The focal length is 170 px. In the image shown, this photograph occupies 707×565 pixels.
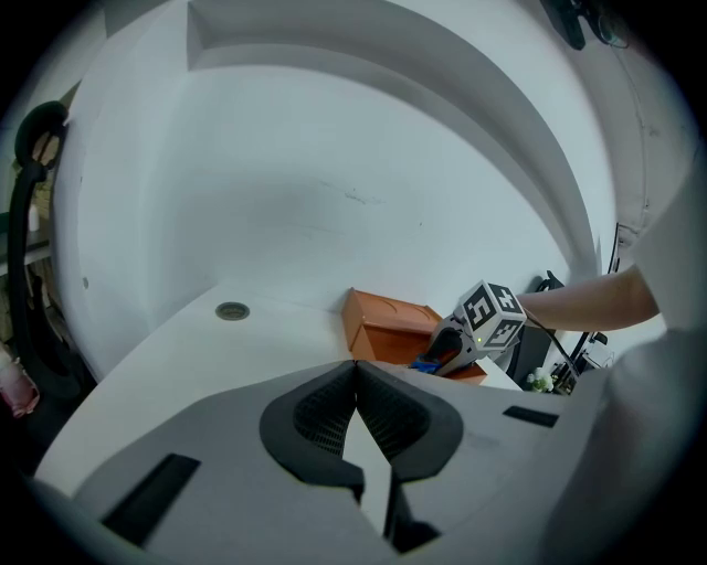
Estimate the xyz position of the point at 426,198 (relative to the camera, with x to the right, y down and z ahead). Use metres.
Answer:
(0.191, -0.225, 0.399)

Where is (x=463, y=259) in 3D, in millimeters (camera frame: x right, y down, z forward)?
(346, -71, 479)

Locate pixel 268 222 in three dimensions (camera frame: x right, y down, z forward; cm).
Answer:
(-20.2, -13.9, 35.2)

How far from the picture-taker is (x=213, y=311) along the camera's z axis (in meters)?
0.291

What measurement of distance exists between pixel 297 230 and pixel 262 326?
0.751 feet

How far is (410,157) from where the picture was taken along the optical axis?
0.359m

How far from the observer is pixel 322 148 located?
321 mm

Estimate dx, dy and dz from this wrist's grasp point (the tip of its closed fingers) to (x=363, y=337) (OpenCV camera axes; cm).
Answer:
(0.7, 4.7, 18.3)

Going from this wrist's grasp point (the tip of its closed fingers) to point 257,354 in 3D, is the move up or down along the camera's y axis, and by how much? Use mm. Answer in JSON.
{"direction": "down", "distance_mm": 71}

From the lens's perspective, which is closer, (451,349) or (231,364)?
(231,364)

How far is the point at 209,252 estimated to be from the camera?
0.342 meters

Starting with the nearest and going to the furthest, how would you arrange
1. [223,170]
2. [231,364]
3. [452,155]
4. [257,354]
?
[231,364] < [257,354] < [223,170] < [452,155]

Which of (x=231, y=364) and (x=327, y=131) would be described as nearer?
(x=231, y=364)

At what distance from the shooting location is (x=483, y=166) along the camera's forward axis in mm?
395

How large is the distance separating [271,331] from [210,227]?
0.301 meters

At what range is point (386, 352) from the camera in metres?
0.343

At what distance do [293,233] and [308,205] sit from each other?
74mm

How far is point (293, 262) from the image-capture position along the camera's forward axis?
390 millimetres

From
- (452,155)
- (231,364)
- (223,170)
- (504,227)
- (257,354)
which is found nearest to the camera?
(231,364)

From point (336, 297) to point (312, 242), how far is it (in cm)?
15.6

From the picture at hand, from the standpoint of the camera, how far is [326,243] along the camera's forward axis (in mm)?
391

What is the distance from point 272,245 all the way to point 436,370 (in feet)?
1.474

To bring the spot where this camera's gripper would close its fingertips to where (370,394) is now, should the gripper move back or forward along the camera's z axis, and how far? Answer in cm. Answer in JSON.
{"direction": "back", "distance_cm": 2.1}

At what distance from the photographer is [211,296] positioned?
0.329 metres

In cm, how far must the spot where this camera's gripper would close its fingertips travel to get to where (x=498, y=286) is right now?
22.6

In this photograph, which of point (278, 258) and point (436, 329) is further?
point (278, 258)

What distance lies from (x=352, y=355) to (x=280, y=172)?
17.03 inches
